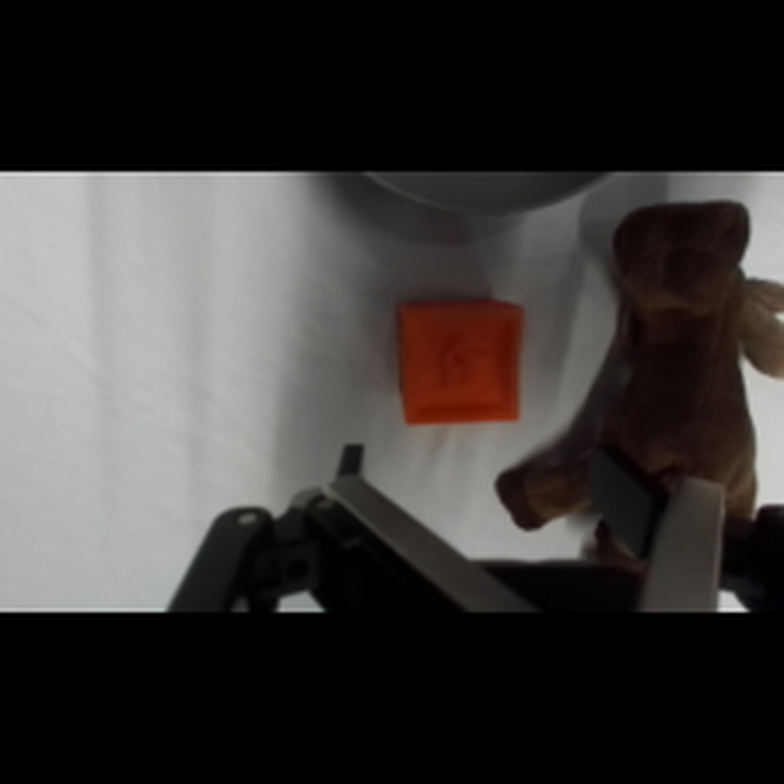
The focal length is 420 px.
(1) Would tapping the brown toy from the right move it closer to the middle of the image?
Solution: yes
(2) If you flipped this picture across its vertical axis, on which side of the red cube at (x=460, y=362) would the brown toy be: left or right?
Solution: left
